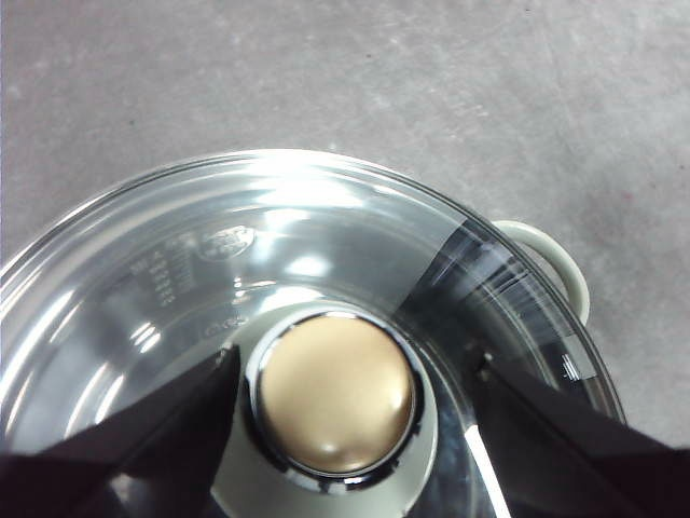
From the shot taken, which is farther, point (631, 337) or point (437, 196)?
point (631, 337)

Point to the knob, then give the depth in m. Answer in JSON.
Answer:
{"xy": [335, 394], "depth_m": 0.120}

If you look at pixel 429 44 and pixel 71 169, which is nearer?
pixel 71 169

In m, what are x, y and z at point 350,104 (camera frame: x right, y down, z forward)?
(-0.002, -0.136, 0.430)

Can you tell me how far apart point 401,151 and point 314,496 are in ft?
1.088

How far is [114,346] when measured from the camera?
0.209m

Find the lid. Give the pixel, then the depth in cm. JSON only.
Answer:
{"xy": [216, 260], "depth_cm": 22.2}

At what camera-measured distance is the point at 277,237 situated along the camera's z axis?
22.7 cm

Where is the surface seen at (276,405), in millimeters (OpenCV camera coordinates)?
(-18, 34, 116)

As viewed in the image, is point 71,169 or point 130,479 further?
point 71,169

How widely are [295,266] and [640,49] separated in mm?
531

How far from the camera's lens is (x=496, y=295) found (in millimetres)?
223

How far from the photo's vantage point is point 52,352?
0.186 m

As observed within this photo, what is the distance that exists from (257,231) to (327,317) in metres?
0.105

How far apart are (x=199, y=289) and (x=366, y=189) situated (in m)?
0.089

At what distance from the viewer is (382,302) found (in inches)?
9.83

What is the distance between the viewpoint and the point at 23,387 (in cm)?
17.7

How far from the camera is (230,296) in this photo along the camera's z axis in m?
0.235

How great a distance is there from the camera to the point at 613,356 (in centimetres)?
36.5
